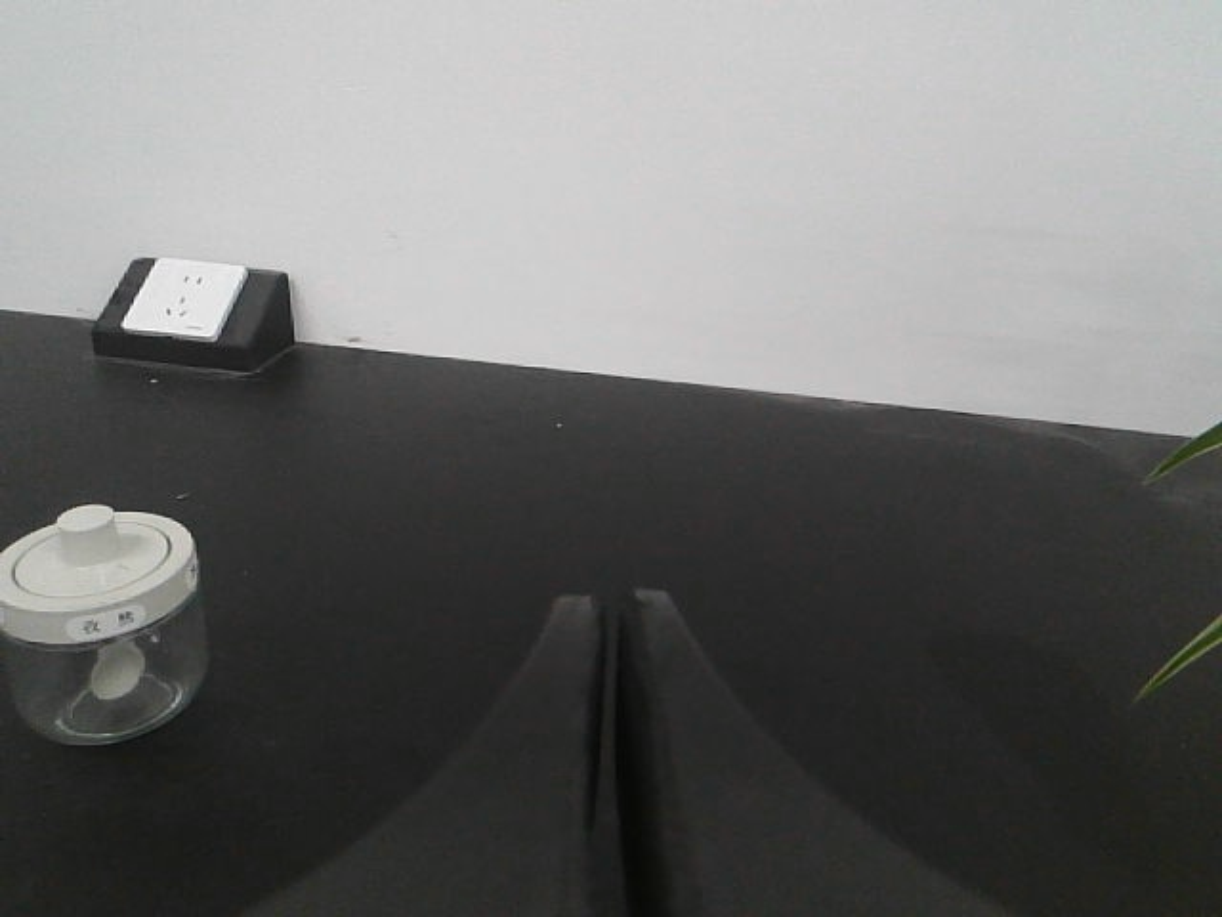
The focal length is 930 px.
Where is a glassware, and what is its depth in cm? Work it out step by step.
Pixel: (100, 623)
Endpoints: (105, 507), (105, 744)
Span in the image = 744 − 507 = 237 px
Real span ≈ 10.4 cm
Depth = focal length × real span ÷ span in the image = 930 × 10.4 ÷ 237 = 40.8 cm
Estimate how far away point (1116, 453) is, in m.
0.81
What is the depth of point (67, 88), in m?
0.83
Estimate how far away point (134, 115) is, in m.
0.83
